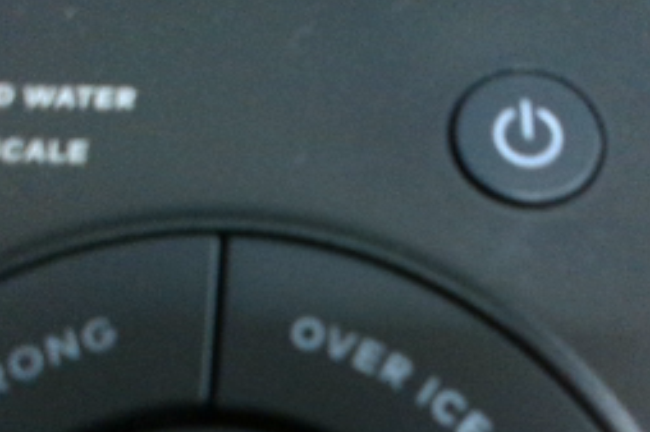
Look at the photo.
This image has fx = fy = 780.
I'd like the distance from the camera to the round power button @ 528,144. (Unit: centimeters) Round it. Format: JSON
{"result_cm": 6}
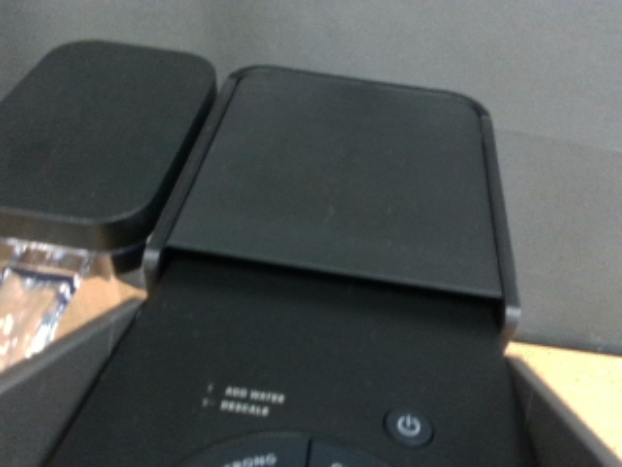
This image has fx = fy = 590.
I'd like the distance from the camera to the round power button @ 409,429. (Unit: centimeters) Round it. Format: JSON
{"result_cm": 15}
